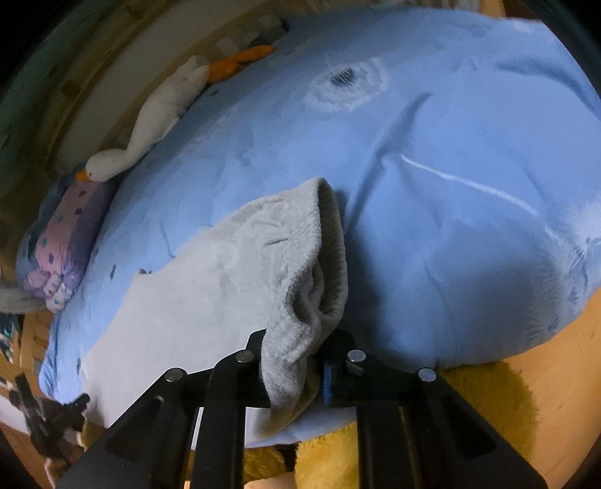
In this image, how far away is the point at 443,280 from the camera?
0.350ft

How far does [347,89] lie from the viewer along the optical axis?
0.235 meters

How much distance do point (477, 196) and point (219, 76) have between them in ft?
3.306

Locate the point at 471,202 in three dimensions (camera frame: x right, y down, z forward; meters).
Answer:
(0.109, -0.032, 0.116)

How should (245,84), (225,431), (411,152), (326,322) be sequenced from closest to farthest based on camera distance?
(225,431), (326,322), (411,152), (245,84)

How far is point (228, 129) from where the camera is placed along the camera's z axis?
34.5 centimetres

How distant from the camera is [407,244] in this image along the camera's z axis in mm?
127

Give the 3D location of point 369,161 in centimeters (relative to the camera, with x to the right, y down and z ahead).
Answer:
(5.6, -7.2, 16.8)

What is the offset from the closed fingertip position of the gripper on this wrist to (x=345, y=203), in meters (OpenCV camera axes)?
(0.032, -0.072, 0.032)

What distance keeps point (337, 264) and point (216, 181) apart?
232 millimetres

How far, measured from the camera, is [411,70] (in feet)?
0.649

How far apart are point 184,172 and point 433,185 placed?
38.5cm

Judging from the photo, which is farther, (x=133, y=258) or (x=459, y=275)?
(x=133, y=258)

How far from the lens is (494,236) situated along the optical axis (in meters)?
0.099

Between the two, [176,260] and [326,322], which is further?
[176,260]

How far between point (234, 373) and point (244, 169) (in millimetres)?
243

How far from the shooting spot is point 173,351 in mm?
173

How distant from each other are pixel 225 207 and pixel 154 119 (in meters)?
0.832

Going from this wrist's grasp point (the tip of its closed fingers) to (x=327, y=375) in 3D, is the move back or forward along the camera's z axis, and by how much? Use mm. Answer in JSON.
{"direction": "back", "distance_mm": 58}

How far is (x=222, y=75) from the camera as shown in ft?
2.263

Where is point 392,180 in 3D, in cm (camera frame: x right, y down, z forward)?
(6.7, -5.2, 15.1)

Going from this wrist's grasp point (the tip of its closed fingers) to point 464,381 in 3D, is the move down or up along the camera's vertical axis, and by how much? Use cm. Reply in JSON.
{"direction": "down", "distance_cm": 2.7}

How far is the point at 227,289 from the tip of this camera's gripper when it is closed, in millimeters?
69

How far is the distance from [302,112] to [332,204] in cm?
19.0

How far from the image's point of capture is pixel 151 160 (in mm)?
650

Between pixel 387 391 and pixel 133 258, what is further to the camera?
pixel 133 258

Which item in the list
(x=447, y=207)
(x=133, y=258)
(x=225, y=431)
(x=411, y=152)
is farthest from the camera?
(x=133, y=258)
